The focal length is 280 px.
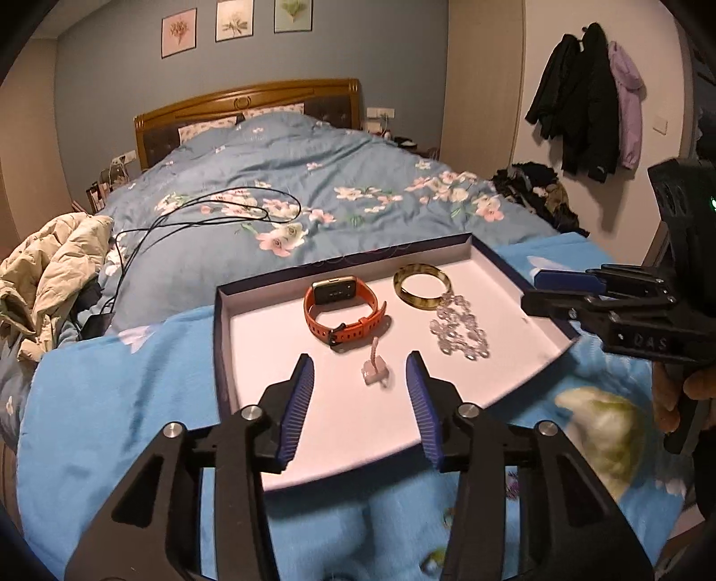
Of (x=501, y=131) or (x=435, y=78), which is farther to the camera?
(x=435, y=78)

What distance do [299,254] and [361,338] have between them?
0.315 meters

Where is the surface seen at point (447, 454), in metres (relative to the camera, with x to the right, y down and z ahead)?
(0.024, 0.045, 0.062)

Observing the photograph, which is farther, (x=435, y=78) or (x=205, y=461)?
(x=435, y=78)

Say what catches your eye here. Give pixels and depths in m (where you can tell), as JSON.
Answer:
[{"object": "floral quilt", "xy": [335, 187], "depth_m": 0.858}, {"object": "tray", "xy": [223, 348], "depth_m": 0.203}, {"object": "blue blanket", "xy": [111, 410]}]

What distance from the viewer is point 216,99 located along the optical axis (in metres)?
1.475

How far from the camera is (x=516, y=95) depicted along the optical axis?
1.341 m

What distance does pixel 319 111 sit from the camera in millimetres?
1764

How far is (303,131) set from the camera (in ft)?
4.842

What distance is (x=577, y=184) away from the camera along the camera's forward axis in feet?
3.867

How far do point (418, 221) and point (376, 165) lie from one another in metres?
0.473

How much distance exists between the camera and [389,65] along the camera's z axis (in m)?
1.752

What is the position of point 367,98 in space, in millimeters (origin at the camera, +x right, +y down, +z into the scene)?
(63, -1599, 1907)

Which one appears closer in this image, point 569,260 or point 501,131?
point 569,260

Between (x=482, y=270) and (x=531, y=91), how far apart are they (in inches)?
74.14

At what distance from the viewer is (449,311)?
0.261 m

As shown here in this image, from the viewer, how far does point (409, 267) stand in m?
0.299

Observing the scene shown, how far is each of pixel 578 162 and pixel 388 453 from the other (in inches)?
67.75
